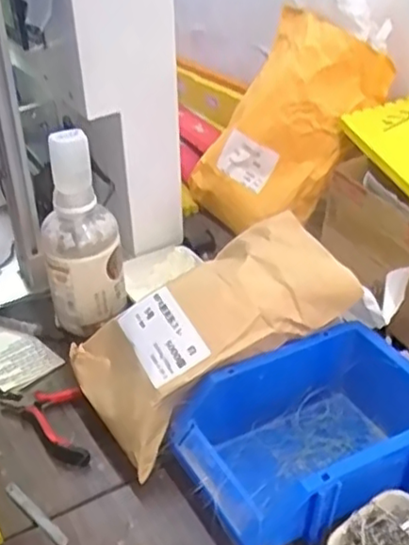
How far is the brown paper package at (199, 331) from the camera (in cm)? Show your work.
Opposite edges: (103, 422), (318, 241)
Actual size ≈ 23.0 cm
Apparent size = √((318 - 103)² + (422 - 241)²) = 281 px
Focal length ≈ 640 px
Depth = focal length · actual size / apparent size = 640 · 23.0 / 281 = 52.4 cm
